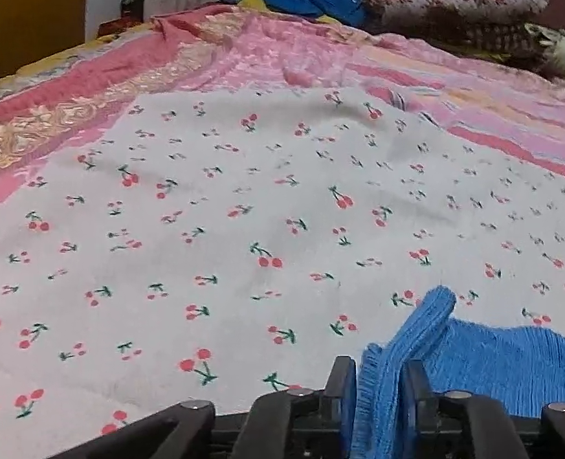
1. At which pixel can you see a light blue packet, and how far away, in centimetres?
can't see any light blue packet
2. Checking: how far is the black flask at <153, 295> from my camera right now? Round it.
no black flask in this image
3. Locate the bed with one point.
<246, 210>
